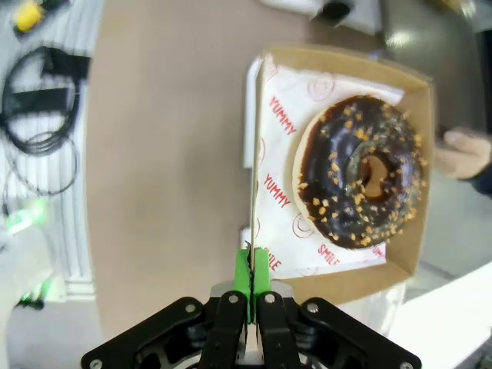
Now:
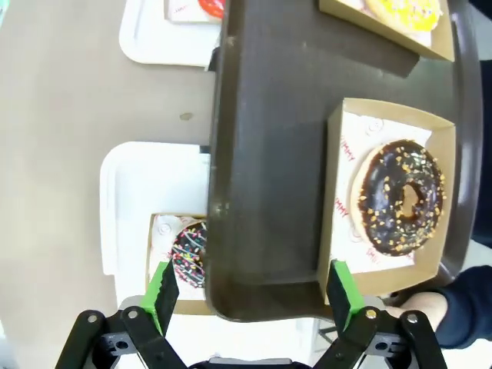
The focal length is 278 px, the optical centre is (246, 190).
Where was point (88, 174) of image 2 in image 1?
[225, 84]
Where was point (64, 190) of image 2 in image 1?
[200, 96]
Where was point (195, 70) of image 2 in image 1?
[302, 17]
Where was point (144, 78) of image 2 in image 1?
[267, 17]
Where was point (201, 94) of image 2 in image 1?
[308, 34]
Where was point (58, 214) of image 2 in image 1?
[191, 118]
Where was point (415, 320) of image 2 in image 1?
on the gripper
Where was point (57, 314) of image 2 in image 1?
[173, 229]
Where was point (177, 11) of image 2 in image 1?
out of view
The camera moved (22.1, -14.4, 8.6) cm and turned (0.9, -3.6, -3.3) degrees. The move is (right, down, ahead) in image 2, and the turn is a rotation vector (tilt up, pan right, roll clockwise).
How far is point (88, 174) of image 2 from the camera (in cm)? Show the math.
Same point in image 1: (225, 84)
Lens distortion: too large to triangulate
Depth by eye ≈ 34.4 cm
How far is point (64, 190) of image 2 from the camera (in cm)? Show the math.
Same point in image 1: (200, 96)
Lens distortion: too large to triangulate
Depth by eye ≈ 33.8 cm
